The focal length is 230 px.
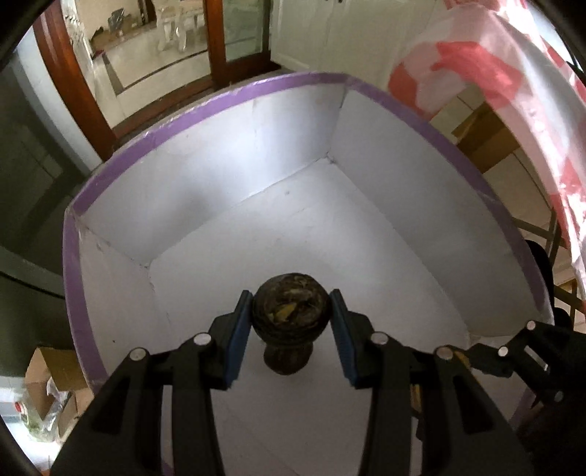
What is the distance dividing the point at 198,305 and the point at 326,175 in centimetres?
18.8

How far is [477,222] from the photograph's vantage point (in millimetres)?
133

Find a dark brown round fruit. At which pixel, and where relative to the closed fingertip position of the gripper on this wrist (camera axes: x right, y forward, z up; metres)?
(290, 311), offset (0.000, -0.026, 0.001)

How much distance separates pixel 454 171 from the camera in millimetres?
131

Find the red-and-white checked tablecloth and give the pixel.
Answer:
(494, 73)

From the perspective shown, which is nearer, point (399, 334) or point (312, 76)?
point (312, 76)

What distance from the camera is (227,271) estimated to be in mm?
197

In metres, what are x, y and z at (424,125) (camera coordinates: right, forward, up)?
(0.099, 0.130, 0.086)

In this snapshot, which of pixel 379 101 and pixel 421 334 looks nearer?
pixel 379 101

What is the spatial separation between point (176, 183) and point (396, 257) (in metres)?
0.215

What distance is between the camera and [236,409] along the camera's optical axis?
5.97 inches

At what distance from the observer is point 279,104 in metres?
0.161

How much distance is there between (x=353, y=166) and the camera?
0.743 feet

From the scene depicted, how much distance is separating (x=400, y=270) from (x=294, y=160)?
0.516 feet

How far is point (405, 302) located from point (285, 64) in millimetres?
1273

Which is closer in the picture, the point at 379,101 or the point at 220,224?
the point at 379,101

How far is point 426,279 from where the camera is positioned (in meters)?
0.205

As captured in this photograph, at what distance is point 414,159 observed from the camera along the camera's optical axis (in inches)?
6.20

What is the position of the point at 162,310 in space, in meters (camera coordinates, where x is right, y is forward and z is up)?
(-0.120, 0.178, -0.064)
